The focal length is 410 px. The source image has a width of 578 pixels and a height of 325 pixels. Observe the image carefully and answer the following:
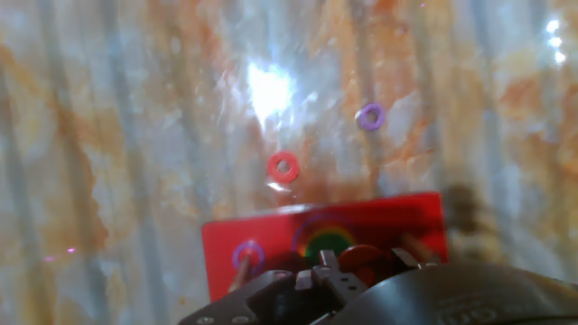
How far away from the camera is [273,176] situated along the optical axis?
0.311 m

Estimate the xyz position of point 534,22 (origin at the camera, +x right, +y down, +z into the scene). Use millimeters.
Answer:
(180, -107, 308)

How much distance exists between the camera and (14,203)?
310 mm

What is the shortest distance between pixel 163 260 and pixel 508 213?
0.879 feet

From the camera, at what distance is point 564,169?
0.315m

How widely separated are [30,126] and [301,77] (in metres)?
0.206

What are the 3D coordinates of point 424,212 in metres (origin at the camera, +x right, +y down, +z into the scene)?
(0.098, 0.036, 0.309)

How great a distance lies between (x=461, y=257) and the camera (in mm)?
317

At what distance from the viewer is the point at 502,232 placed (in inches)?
12.48

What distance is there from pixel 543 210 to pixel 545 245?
27 millimetres

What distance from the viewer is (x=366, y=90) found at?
309mm

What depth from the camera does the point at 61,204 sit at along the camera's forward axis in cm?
31.1

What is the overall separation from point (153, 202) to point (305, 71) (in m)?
0.153

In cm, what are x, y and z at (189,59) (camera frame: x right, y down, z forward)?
(-7.9, -7.9, 30.6)

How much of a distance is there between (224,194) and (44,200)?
13.5 cm

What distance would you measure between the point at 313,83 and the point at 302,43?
3.1cm

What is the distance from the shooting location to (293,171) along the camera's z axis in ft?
1.019

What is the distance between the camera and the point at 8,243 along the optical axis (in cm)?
31.2
